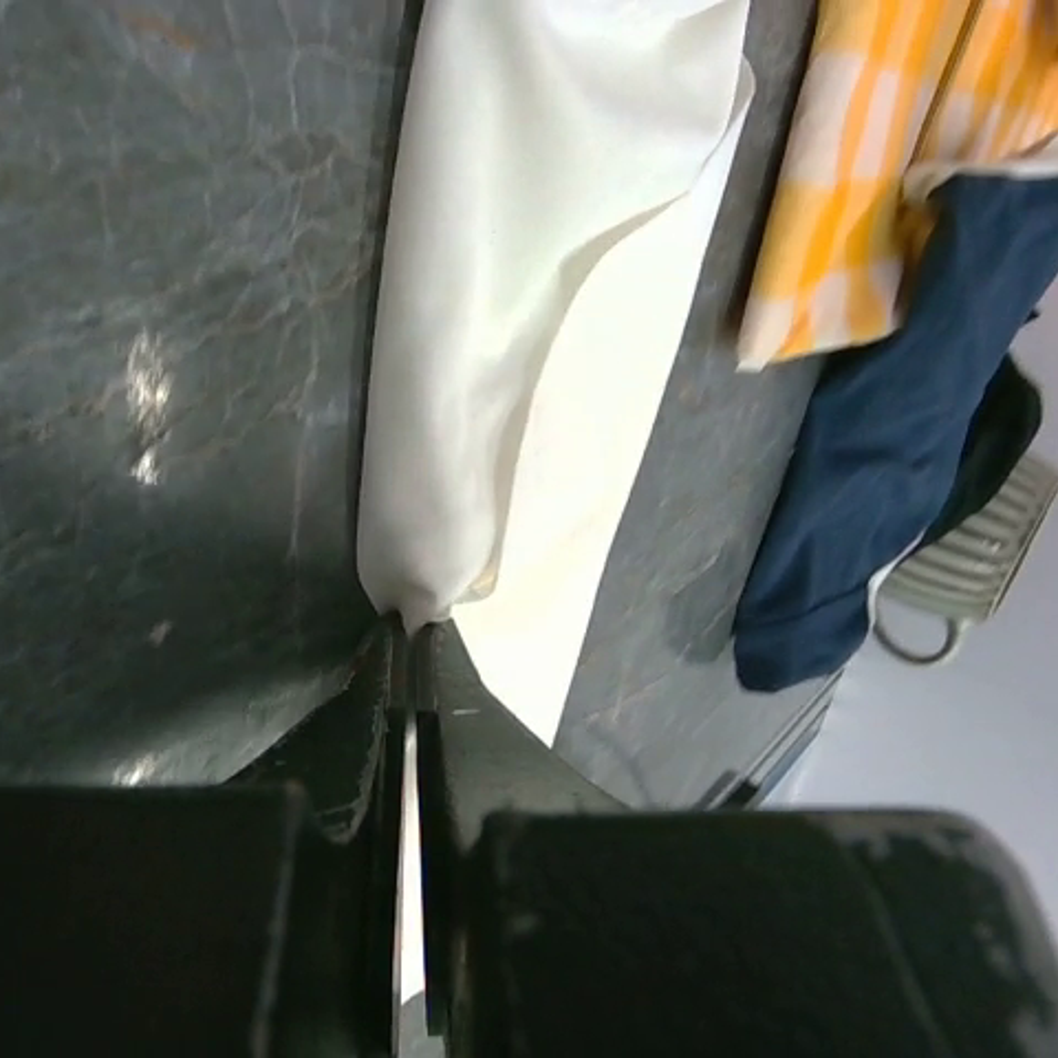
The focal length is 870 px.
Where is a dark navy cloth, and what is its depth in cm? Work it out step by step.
Location: (867, 483)
Opposite edges: (758, 688), (1012, 180)
Span in pixels = √((1012 − 758)² + (688 − 180)²) = 568 px
Real span ≈ 20.1 cm
Distance from the camera = focal length × real span / span in pixels = 870 × 20.1 / 568 = 30.8 cm
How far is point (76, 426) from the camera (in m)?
0.091
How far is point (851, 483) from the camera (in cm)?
32.4
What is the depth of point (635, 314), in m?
0.161
